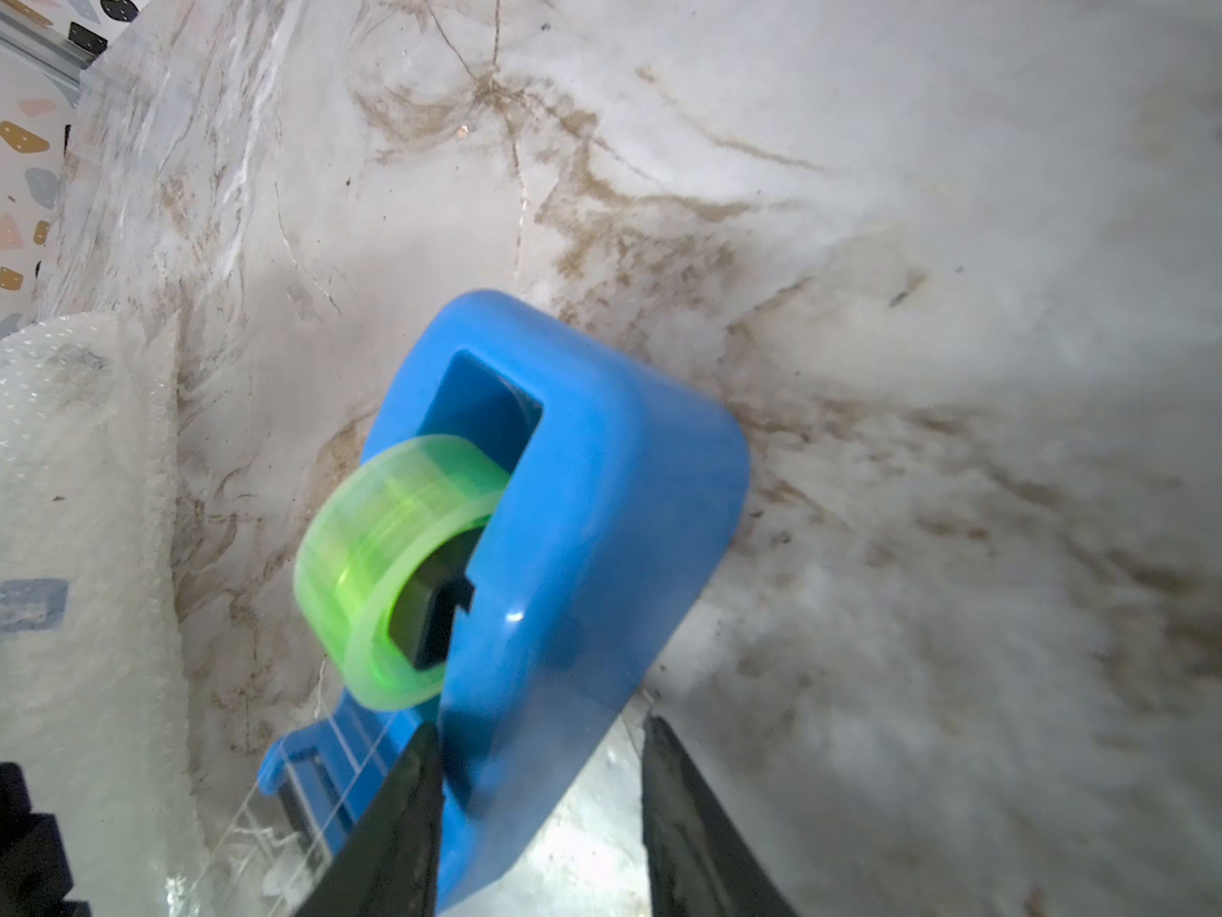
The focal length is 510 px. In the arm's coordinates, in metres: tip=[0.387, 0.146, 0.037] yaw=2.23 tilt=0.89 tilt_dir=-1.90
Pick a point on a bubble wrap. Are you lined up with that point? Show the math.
Bubble wrap: pixel (52, 685)
Going straight down, the gripper lands at: (546, 747)
Offset right in the picture ~ -0.222 m
Offset up in the picture ~ -0.010 m, ignoring height (the point only appears above the landing spot because of the viewpoint)
Picture right, in the arm's axes = (cos(yaw), sin(yaw)) = (cos(2.23), sin(2.23)) = (-0.612, 0.790)
Picture up, in the arm's axes = (-sin(yaw), cos(yaw)) = (-0.790, -0.612)
Move = offset right * picture right + offset up * picture up = -0.222 * (-0.612, 0.790) + (-0.010) * (-0.790, -0.612) = (0.144, -0.169) m
Target = tip + move = (0.387, 0.146) + (0.144, -0.169) = (0.531, -0.023) m
Length of the move = sqrt(0.144**2 + (-0.169)**2) = 0.222 m
Lined up (within 0.02 m)? 0.222 >= 0.02, so no
